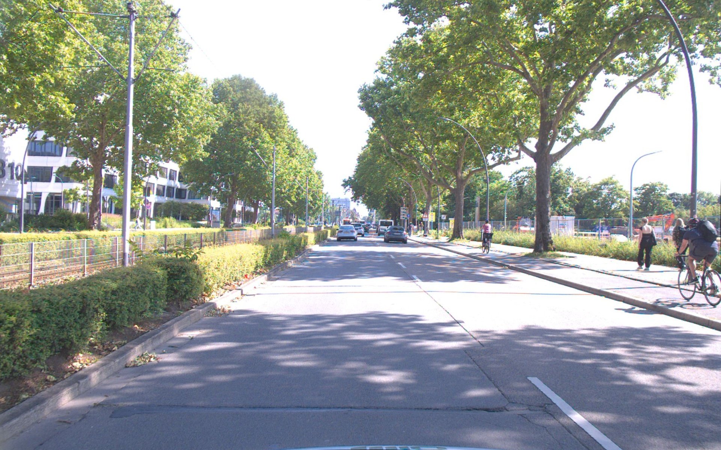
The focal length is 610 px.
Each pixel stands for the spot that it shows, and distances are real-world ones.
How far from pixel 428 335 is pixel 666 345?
3.27 metres

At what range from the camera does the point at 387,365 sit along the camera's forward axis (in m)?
6.66

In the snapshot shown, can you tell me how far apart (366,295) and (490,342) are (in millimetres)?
5554

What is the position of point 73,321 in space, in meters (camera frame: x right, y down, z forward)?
(-2.81, 0.92, 5.83)

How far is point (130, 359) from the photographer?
6621mm

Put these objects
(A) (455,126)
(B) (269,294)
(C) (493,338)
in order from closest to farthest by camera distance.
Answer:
(C) (493,338) < (B) (269,294) < (A) (455,126)

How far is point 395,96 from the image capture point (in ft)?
166

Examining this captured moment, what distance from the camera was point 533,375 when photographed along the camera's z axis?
6.33 meters

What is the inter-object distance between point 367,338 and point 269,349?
4.68 ft

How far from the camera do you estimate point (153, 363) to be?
678 centimetres

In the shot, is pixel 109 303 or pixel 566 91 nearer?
pixel 109 303

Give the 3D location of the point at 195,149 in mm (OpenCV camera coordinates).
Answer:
(-15835, -6359, 56106)

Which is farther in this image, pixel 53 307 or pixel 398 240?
pixel 398 240

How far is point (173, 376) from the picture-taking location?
6.17 m

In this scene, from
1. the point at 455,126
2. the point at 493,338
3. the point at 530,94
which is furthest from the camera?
the point at 455,126

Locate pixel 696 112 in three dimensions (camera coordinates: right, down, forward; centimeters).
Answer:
(856, -270, 1572)

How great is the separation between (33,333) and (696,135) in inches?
623

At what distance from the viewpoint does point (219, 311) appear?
424 inches

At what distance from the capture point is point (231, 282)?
1343cm

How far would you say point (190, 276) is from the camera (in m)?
9.77

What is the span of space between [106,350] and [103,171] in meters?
49.5

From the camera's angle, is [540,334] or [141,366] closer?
[141,366]

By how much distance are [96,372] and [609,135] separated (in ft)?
83.2
